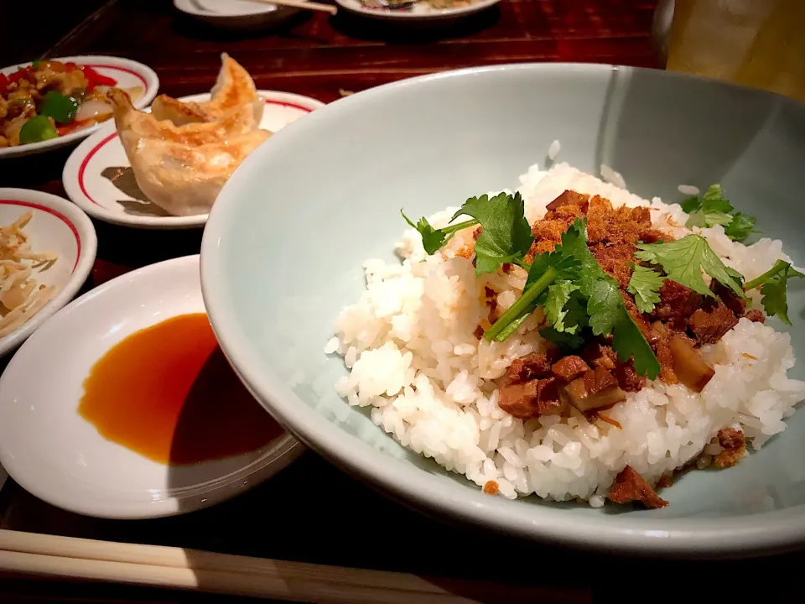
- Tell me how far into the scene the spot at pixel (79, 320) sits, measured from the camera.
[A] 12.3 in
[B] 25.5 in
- A
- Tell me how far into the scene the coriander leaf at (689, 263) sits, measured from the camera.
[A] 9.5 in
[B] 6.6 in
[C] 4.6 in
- A
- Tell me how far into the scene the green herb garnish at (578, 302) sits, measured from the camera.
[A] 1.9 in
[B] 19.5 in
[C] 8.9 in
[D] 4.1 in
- C
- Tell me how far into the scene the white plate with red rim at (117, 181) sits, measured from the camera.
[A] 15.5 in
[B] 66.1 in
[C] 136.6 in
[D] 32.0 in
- A
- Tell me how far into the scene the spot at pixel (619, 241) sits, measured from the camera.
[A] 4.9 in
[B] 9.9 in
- B
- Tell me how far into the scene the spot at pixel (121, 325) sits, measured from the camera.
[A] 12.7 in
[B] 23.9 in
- A
